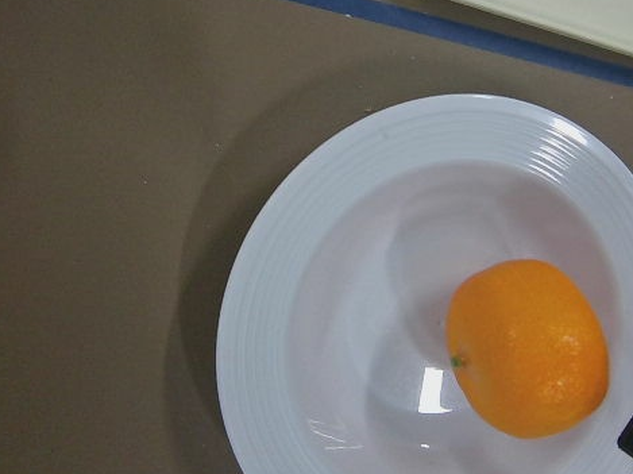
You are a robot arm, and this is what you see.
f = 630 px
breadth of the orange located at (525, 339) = 6.6cm
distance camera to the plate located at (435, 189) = 29.0cm
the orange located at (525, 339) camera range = 26.1cm
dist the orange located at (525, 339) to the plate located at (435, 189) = 7.5cm
